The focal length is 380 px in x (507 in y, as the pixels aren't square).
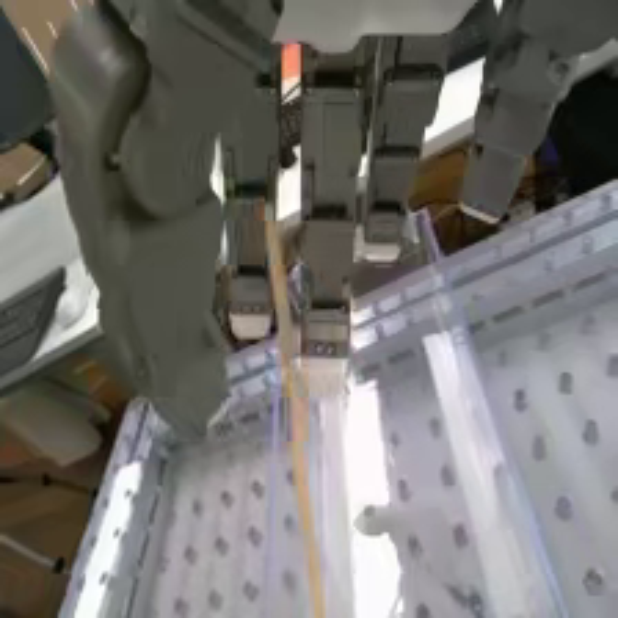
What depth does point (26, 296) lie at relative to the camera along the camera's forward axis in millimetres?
858

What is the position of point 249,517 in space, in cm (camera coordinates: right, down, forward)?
(-4.4, 11.0, 26.2)

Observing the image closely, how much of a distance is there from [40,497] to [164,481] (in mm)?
1851

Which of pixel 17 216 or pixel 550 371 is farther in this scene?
pixel 17 216

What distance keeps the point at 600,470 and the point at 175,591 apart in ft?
0.864

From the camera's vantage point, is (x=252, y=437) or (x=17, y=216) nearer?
(x=252, y=437)

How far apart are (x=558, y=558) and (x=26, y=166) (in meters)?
1.489

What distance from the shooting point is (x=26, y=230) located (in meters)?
0.897

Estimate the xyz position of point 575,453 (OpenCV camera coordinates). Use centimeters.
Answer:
(13.4, 5.6, 19.1)

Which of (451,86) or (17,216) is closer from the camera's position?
(451,86)

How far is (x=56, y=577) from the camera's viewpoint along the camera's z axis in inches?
55.30

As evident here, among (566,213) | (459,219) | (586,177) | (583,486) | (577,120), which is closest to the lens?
(583,486)

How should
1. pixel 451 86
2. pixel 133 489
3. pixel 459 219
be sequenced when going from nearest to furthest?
1. pixel 133 489
2. pixel 451 86
3. pixel 459 219

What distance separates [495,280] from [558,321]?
0.047 meters

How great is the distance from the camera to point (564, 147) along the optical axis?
818 millimetres

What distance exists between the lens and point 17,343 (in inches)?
30.39

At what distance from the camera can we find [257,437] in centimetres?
30.3

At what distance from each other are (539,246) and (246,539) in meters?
0.255

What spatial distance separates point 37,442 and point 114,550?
165.4cm

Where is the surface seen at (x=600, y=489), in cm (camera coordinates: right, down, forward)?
(13.6, 6.5, 17.8)

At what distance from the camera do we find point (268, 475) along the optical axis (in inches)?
10.78

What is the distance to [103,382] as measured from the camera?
6.702 ft

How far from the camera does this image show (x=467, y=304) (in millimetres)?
270
